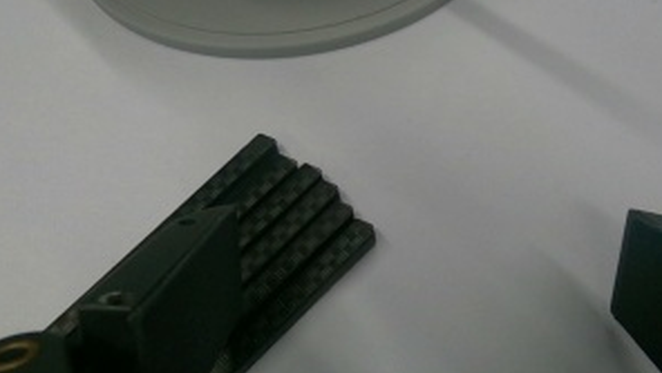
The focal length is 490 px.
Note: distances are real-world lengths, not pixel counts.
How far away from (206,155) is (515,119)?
0.274ft

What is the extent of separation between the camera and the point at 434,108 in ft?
0.434

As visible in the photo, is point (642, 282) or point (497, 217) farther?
point (497, 217)

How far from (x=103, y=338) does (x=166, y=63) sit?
108 millimetres

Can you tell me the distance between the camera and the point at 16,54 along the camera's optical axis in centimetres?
16.1

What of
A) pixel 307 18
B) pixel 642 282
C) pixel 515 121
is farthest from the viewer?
pixel 307 18

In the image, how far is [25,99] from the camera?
15.2 cm

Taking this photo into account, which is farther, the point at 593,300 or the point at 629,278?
the point at 593,300

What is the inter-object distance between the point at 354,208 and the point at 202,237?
5.0cm

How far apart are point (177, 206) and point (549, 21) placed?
0.390 ft

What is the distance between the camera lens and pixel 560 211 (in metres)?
0.114

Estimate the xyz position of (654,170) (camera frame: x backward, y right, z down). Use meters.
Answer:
(-0.115, 0.082, -0.004)

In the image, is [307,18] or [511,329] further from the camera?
[307,18]

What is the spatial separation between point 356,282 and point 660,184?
80 millimetres

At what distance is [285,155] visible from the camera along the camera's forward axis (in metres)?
0.132

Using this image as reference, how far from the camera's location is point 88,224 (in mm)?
129

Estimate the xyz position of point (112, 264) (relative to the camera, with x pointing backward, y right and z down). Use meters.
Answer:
(-0.123, -0.052, 0.019)

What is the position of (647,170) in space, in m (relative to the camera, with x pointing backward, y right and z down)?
(-0.115, 0.080, -0.004)

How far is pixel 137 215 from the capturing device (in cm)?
12.8

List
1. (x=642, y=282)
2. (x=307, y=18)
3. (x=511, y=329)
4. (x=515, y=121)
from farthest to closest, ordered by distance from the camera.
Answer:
(x=307, y=18)
(x=515, y=121)
(x=511, y=329)
(x=642, y=282)

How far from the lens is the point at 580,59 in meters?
0.134

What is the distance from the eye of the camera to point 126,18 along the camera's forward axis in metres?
0.158

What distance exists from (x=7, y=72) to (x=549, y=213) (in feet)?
0.533
